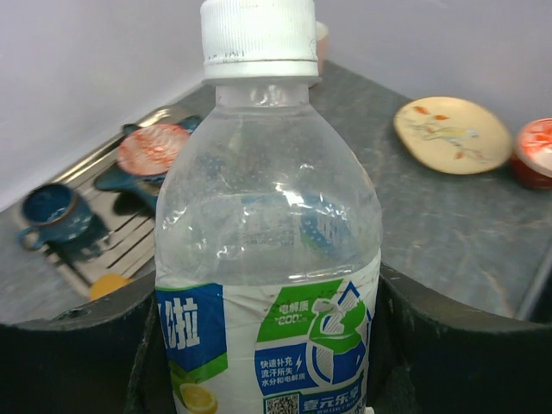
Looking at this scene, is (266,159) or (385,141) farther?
(385,141)

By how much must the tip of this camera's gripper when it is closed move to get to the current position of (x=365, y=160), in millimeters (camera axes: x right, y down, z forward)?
(153, -104, 458)

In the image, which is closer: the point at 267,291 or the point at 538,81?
the point at 267,291

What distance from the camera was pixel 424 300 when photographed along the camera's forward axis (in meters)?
0.085

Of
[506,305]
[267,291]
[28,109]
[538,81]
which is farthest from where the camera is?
[538,81]

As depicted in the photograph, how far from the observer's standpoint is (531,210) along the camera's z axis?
54.0 cm

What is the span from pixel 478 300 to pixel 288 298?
1.571 ft

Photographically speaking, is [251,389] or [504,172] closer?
[251,389]

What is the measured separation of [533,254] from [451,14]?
1.433ft

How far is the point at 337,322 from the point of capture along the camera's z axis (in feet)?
0.267

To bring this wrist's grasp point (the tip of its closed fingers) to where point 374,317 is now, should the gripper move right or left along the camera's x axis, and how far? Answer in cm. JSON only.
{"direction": "right", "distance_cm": 3.1}

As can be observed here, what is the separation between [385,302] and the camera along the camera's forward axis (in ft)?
0.318

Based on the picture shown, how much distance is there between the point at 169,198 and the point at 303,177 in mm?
33

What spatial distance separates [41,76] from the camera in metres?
0.527

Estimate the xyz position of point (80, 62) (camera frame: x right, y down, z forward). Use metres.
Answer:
(-0.336, -0.244, 0.559)

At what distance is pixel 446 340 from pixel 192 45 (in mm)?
775

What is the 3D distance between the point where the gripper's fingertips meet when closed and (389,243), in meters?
0.399

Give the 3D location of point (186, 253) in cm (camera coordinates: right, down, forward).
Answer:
(-2.1, 1.0, 7.5)

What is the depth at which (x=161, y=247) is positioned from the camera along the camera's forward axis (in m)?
0.080

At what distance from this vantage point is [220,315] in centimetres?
7.5

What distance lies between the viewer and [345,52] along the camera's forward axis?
796mm

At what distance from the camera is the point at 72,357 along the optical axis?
0.055 meters

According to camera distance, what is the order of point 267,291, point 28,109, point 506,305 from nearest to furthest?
point 267,291
point 506,305
point 28,109

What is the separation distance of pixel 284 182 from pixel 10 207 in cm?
66.2

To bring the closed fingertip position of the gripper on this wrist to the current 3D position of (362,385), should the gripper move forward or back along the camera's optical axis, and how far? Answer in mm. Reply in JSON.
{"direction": "back", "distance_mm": 54}

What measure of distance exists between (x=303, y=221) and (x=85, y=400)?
0.055 m

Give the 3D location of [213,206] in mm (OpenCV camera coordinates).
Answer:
(-15, 0, 77)
